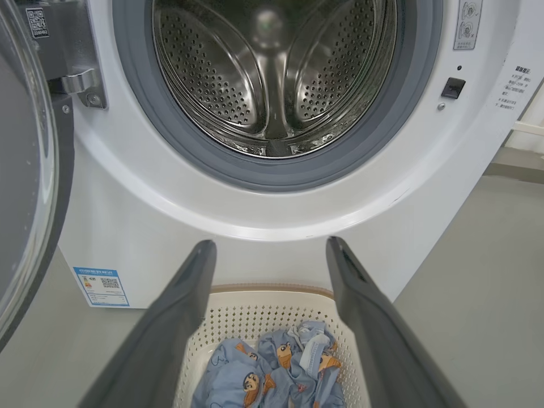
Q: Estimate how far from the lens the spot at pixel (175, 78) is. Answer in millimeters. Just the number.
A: 293
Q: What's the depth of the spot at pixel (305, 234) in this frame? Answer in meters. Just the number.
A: 0.410
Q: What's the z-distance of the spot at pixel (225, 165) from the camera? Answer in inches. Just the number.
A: 13.7
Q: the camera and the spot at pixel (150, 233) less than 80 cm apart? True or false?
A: True
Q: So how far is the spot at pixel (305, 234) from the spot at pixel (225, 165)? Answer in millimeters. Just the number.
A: 154
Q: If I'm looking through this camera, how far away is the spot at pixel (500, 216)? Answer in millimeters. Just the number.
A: 966
